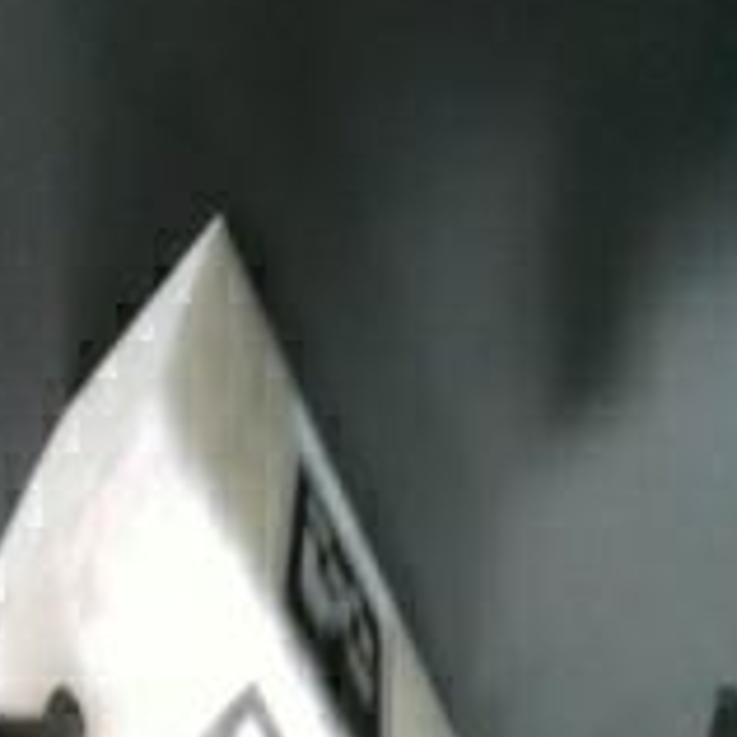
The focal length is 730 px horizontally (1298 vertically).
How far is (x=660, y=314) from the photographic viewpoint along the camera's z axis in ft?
0.34

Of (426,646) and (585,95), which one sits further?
(426,646)

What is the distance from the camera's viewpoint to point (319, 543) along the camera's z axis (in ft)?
0.33

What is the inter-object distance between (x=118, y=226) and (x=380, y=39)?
1.53 inches

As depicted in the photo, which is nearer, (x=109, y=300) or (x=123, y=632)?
(x=123, y=632)

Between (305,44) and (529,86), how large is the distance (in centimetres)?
2.9

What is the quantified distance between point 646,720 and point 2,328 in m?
0.10

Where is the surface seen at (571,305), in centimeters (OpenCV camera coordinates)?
(2.8, -0.5, 10.4)

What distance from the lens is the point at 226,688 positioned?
85 mm

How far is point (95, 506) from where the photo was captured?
0.261 ft

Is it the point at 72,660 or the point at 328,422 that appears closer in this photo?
the point at 72,660

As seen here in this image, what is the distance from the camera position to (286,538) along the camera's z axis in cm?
9.2

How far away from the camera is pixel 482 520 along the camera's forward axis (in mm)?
112

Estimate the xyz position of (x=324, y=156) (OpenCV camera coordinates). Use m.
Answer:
(-0.006, -0.016, 0.099)

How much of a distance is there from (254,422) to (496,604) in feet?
0.14

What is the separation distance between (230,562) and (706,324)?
0.224ft

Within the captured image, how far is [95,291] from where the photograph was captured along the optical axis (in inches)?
4.08

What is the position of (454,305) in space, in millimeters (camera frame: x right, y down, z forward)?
(12, -5, 104)

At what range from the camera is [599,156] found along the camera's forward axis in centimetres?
9.9

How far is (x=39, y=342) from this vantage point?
106 millimetres
